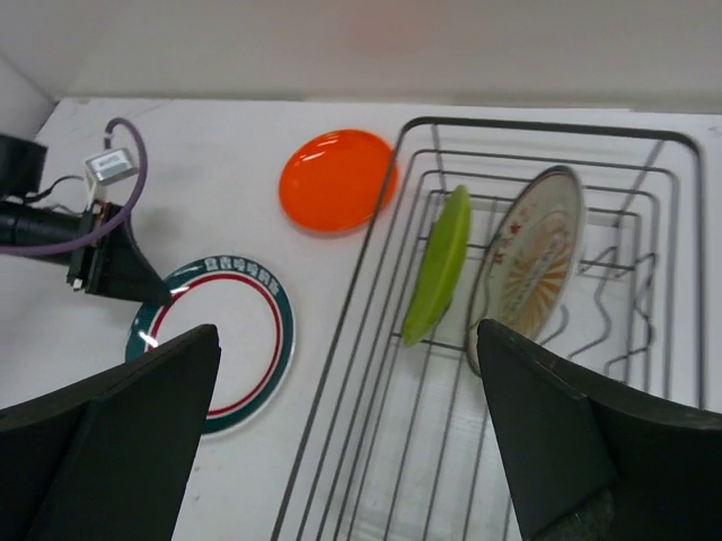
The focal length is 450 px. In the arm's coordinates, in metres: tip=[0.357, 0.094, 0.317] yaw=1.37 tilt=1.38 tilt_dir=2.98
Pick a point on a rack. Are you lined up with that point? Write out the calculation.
Rack: at (399, 461)
Spot straight below the gripper: (434, 448)
Gap right in the picture: about -0.032 m
Gap up in the picture: about -0.011 m
Picture right, in the arm's axes = (cos(yaw), sin(yaw)) = (cos(1.37), sin(1.37)) = (0.199, 0.980)
Picture up, in the arm's axes = (-sin(yaw), cos(yaw)) = (-0.980, 0.199)
Move = gap right * picture right + gap up * picture up = -0.032 * (0.199, 0.980) + (-0.011) * (-0.980, 0.199) = (0.004, -0.034) m
New position = tip + move = (0.357, 0.094) + (0.004, -0.034) = (0.361, 0.060) m
Length of the move = sqrt(0.004^2 + (-0.034)^2) = 0.034 m
Lined up (within 0.02 m)? 0.034 >= 0.02, so no
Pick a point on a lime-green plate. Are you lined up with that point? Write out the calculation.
Lime-green plate: at (445, 254)
Spot straight below the gripper: (434, 448)
Gap right in the picture: about 0.032 m
Gap up in the picture: about 0.118 m
Picture right, in the arm's axes = (cos(yaw), sin(yaw)) = (cos(1.37), sin(1.37)) = (0.199, 0.980)
Picture up, in the arm's axes = (-sin(yaw), cos(yaw)) = (-0.980, 0.199)
Move = gap right * picture right + gap up * picture up = 0.032 * (0.199, 0.980) + 0.118 * (-0.980, 0.199) = (-0.109, 0.055) m
New position = tip + move = (0.357, 0.094) + (-0.109, 0.055) = (0.248, 0.149) m
Length of the move = sqrt((-0.109)^2 + 0.055^2) = 0.122 m
Lined up (within 0.02 m)? 0.122 >= 0.02, so no
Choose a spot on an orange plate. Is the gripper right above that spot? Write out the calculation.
Orange plate: at (332, 179)
Spot straight below the gripper: (434, 448)
Gap right in the picture: about -0.097 m
Gap up in the picture: about 0.315 m
Picture right, in the arm's axes = (cos(yaw), sin(yaw)) = (cos(1.37), sin(1.37)) = (0.199, 0.980)
Picture up, in the arm's axes = (-sin(yaw), cos(yaw)) = (-0.980, 0.199)
Move = gap right * picture right + gap up * picture up = -0.097 * (0.199, 0.980) + 0.315 * (-0.980, 0.199) = (-0.328, -0.032) m
New position = tip + move = (0.357, 0.094) + (-0.328, -0.032) = (0.029, 0.062) m
Length of the move = sqrt((-0.328)^2 + (-0.032)^2) = 0.330 m
Lined up (within 0.02 m)? 0.330 >= 0.02, so no
